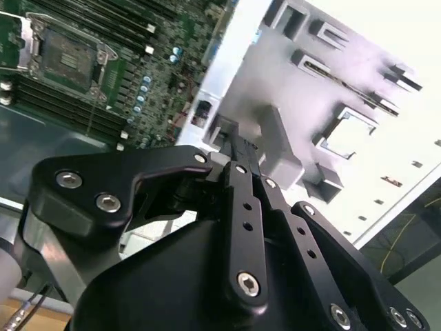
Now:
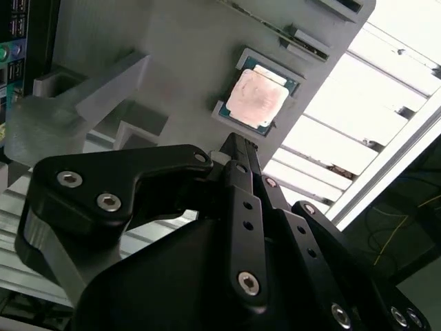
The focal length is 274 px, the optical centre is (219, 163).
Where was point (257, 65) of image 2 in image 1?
[351, 117]
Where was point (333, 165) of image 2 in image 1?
[386, 177]
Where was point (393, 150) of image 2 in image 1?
[429, 167]
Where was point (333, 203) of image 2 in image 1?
[383, 203]
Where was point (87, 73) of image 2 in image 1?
[234, 118]
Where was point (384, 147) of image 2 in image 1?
[422, 164]
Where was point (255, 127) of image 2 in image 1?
[343, 153]
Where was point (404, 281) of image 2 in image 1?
[407, 276]
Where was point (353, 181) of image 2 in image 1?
[399, 188]
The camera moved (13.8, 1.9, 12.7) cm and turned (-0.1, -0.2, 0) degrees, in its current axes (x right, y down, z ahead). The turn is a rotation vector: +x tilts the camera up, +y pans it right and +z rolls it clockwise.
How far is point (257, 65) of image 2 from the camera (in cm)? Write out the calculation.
In image 1: (351, 117)
Lens distortion: small
Corrected for the turn = (351, 117) rotated by (0.1, 0.2, 0) degrees = (352, 116)
Parallax in x = 352 − 257 = 95 px
Pixels from centre = 352 − 219 = 133 px
Depth = (focal length × move right − pixels from centre × move ahead) ÷ parallax = (274 × 13.8 − 133 × 12.7) ÷ 95 = (3781.2 − 1689.1) ÷ 95 = 2092.1 ÷ 95 = 22.0 cm
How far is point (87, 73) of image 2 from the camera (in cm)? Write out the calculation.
In image 1: (234, 118)
Lens distortion: small
Corrected for the turn = (234, 118) rotated by (0.1, 0.2, 0) degrees = (235, 117)
Parallax in x = 235 − 87 = 148 px
Pixels from centre = 235 − 219 = 16 px
Depth = (focal length × move right − pixels from centre × move ahead) ÷ parallax = (274 × 13.8 − 16 × 12.7) ÷ 148 = (3781.2 − 203.2) ÷ 148 = 3578 ÷ 148 = 24.2 cm
